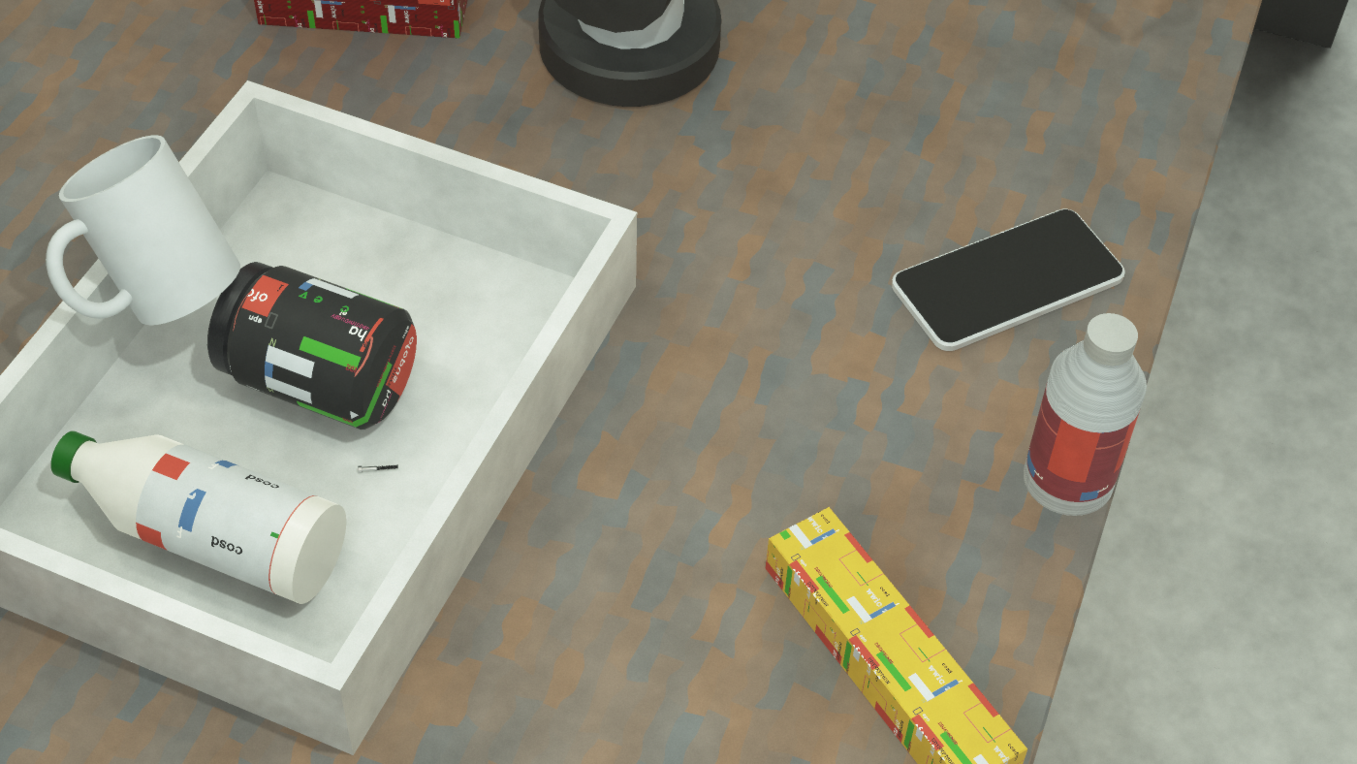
From this vantage point, how far off is the phone near (1007, 279)? [cm]
141
What's the spatial distance between pixel (938, 661) and the jar near (312, 343)? [cm]
43
Depth reading at the mug near (142, 235)? [cm]
125
Please tell me the depth of pixel (419, 152) as seen from the camera. [cm]
138
What's the spatial distance between the bottle near (1087, 419) and pixel (119, 405)? [cm]
62
